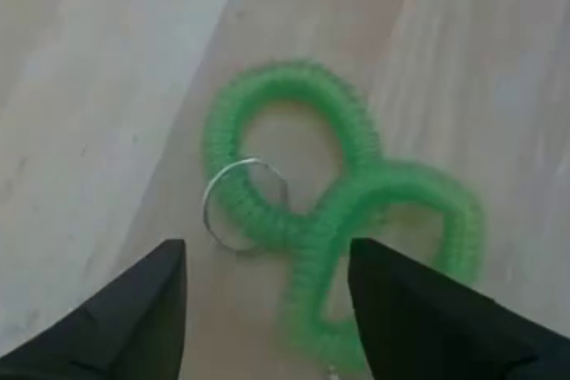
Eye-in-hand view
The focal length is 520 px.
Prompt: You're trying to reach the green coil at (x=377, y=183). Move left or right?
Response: right

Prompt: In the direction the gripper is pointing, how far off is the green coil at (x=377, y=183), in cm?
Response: 2.7

